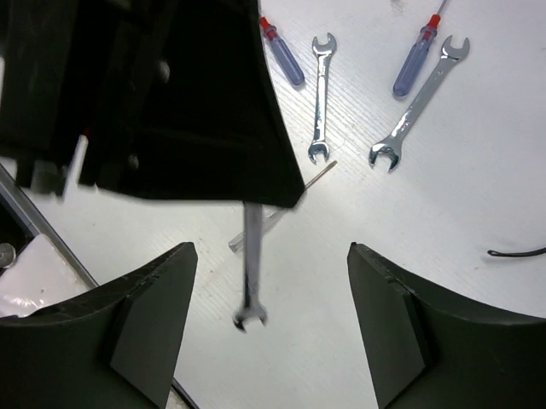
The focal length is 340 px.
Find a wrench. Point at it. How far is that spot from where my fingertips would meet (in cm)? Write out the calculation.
Where the fingertips would meet: pixel (270, 250), depth ≈ 14.9 cm
Wrench: pixel (322, 51), depth ≈ 34.6 cm
Forward = object depth - fingertip depth = 34.6 - 14.9 = 19.7 cm
Right of the fingertips ≈ 5.5 cm
Down from the fingertips ≈ -17.8 cm
Straight-line distance = √(forward² + right² + down²) = √(19.7² + 5.5² + (-17.8)²) = 27.1 cm
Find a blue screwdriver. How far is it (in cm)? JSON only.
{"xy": [415, 59], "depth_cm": 31.9}
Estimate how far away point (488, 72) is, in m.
0.313
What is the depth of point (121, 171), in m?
0.093
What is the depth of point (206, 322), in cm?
34.3
